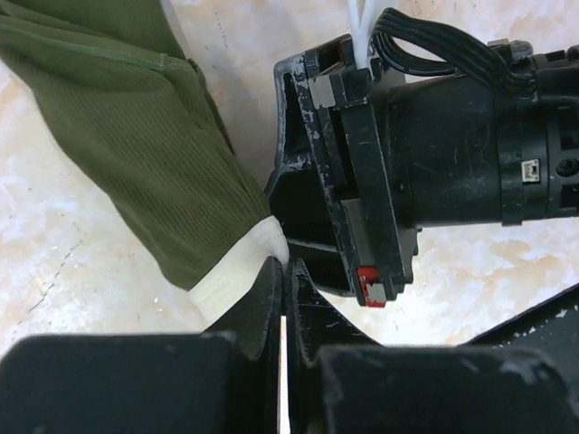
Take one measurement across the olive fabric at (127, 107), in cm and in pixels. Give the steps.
Actual size ~ 8.2 cm
Edges: (65, 152), (191, 62)
Apparent size = sqrt((191 - 65)**2 + (152 - 62)**2) = 155 px
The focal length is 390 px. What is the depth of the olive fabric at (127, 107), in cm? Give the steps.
Depth = focal length * actual size / apparent size = 390 * 8.2 / 155 = 20.6 cm
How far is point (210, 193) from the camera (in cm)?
17.1
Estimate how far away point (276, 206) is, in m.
0.179
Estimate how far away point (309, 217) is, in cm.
17.5
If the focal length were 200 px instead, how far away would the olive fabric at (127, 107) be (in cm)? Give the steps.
Depth = focal length * actual size / apparent size = 200 * 8.2 / 155 = 10.6 cm
